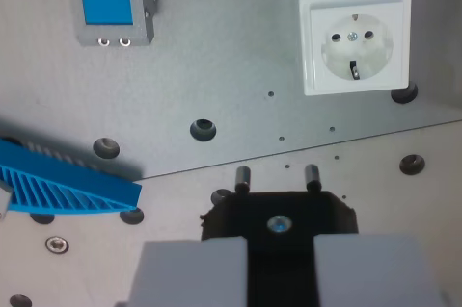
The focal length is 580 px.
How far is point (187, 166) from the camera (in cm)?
42.3
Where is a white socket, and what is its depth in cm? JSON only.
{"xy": [355, 11], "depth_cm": 31.4}
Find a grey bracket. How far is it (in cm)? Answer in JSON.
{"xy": [139, 33], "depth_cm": 33.1}
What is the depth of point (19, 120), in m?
0.403
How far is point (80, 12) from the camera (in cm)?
32.7
